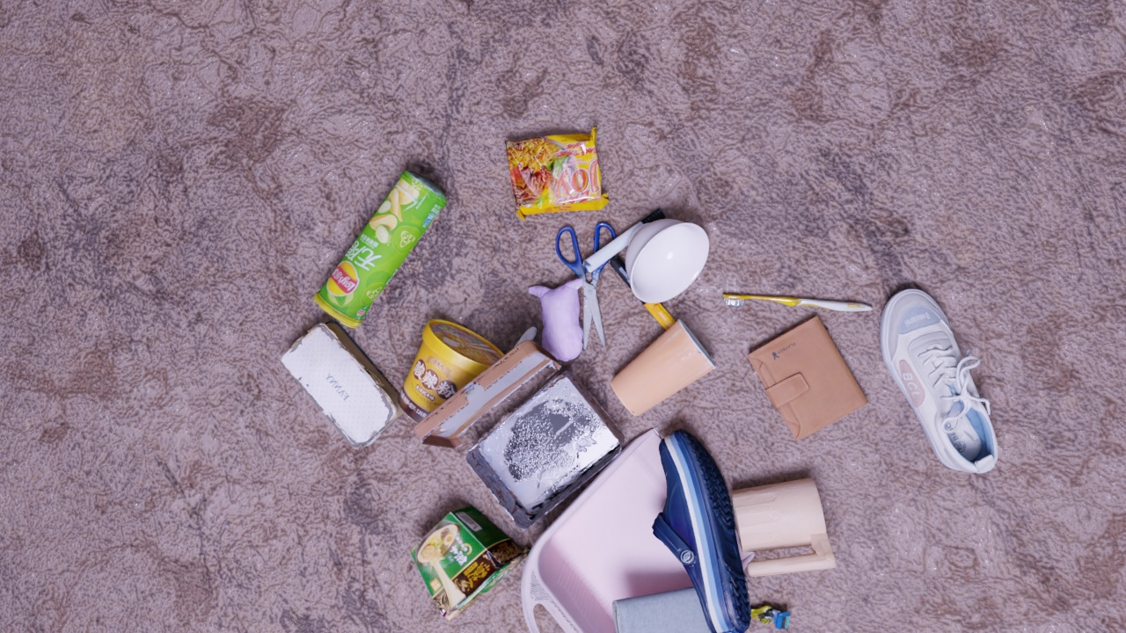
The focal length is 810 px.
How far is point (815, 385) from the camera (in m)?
1.027
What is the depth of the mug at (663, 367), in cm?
104.3
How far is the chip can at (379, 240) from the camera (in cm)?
107.8
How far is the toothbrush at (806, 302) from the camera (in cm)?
104.9
